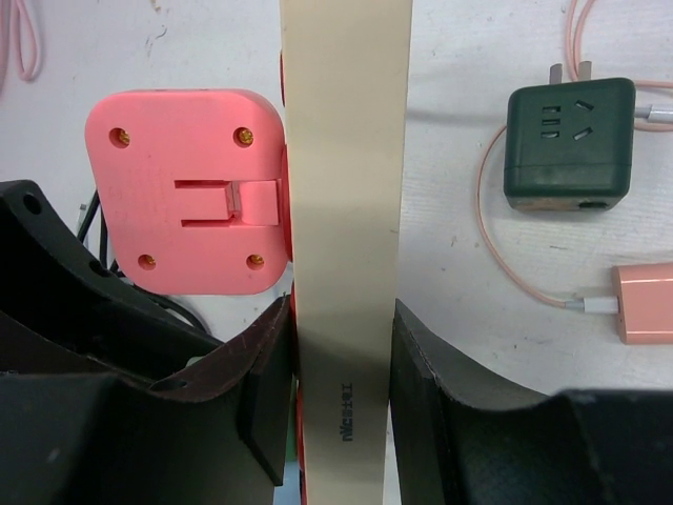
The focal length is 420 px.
Point (303,247) lies at roughly 107 millimeters from the camera.
The depth of point (231,388) is 69 millimeters.
From where the picture was taken, point (476,38) is about 274 millimeters away.
From the lens, point (298,73) is about 91 millimeters away.
The range from the camera to point (159,146) is 117 millimeters.
The camera is separated from point (203,128) by 115 millimeters.
